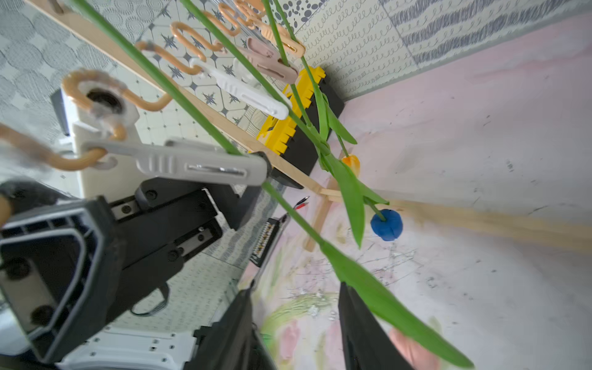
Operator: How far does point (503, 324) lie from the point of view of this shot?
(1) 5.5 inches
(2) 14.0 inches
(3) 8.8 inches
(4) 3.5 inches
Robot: 3
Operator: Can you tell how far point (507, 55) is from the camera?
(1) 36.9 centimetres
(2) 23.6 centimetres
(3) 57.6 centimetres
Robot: 1
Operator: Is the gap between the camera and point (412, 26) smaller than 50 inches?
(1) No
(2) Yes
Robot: 2
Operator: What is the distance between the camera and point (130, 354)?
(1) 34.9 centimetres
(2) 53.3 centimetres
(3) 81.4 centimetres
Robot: 1
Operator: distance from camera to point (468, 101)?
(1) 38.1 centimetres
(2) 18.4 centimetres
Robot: 1
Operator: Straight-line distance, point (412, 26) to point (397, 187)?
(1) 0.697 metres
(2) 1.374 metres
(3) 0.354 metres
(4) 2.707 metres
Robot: 3
